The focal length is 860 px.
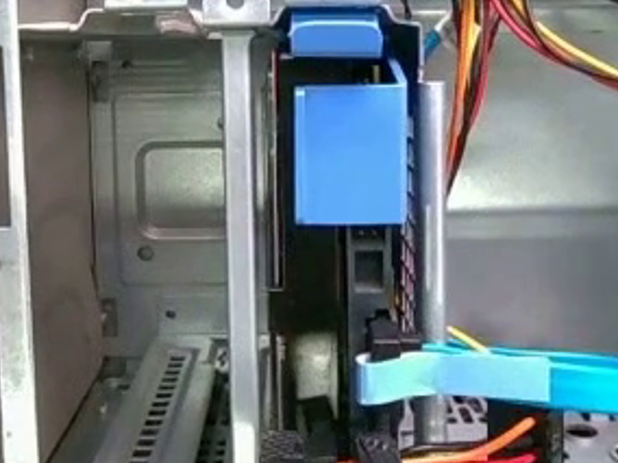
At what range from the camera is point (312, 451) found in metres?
0.168

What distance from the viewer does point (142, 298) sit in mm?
325

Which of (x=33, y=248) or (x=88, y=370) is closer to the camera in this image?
(x=33, y=248)

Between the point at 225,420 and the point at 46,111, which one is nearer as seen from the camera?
the point at 46,111

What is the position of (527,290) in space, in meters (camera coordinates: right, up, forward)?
(0.082, -0.021, 0.331)

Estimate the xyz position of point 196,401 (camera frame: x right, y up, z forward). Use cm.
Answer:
(-3.4, -5.1, 27.0)

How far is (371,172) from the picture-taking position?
160 millimetres

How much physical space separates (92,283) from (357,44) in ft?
0.583

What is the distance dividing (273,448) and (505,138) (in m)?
0.183

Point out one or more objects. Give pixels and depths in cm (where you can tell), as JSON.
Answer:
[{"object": "blue data cable", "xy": [521, 377]}, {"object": "disk", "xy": [349, 153], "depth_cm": 16.1}]

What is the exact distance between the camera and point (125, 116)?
1.023 feet

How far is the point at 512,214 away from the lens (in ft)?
1.066

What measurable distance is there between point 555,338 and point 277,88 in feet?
0.663

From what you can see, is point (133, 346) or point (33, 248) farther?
point (133, 346)

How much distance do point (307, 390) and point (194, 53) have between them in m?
0.168

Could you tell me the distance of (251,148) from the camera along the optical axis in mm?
164

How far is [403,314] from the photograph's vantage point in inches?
6.56

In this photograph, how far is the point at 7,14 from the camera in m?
0.143
